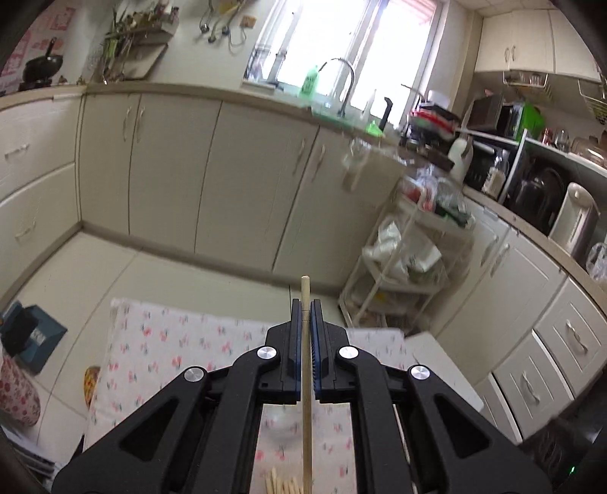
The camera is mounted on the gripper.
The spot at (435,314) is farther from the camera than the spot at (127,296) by 8 in.
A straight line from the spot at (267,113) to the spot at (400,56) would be 48 in long.
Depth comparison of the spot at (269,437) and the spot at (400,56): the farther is the spot at (400,56).
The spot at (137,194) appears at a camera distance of 33 in.
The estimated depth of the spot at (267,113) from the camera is 29 in.
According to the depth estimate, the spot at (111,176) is 30 in from the camera.
